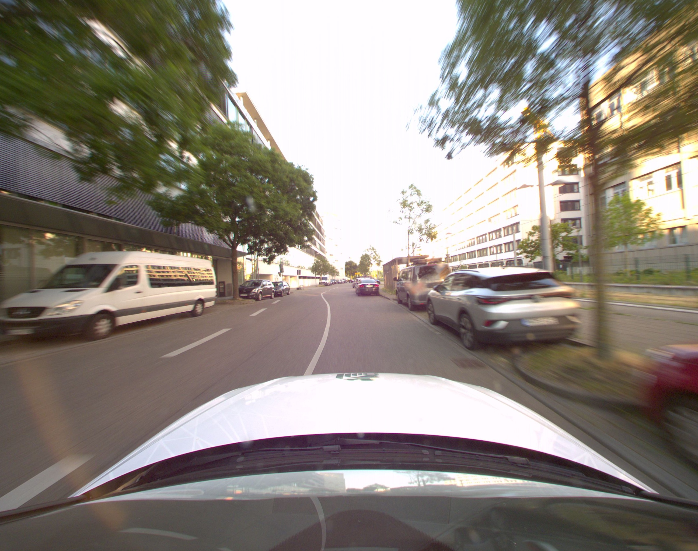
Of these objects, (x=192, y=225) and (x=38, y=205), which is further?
(x=192, y=225)

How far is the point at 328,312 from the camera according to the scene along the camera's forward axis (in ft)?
37.9

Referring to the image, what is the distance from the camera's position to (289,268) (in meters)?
46.7

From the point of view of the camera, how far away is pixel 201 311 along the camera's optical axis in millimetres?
11598

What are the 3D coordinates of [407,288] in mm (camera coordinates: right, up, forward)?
(2370, -642, 11488)

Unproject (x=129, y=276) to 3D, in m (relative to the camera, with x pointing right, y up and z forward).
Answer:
(-7.30, -0.08, 8.49)

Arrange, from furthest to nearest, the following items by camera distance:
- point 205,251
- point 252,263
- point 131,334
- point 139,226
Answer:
point 252,263, point 205,251, point 139,226, point 131,334

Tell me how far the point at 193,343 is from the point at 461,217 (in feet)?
249

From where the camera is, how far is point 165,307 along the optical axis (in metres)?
9.34

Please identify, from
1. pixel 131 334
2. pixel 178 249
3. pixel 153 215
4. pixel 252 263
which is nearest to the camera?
pixel 131 334

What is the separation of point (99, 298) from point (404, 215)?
13.5 metres

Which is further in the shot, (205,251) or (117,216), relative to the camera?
(205,251)

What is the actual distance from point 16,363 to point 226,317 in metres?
6.00

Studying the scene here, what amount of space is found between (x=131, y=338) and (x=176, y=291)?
9.51 feet

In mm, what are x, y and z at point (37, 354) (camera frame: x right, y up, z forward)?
(-6849, -1712, 5643)

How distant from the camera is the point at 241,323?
359 inches

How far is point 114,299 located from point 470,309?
942 cm

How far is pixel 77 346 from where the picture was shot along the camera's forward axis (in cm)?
634

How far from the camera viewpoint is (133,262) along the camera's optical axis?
8.30 meters

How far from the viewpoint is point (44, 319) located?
6181 millimetres

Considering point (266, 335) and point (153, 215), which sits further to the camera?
point (153, 215)

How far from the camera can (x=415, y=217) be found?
50.7ft

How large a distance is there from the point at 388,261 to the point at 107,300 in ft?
65.2
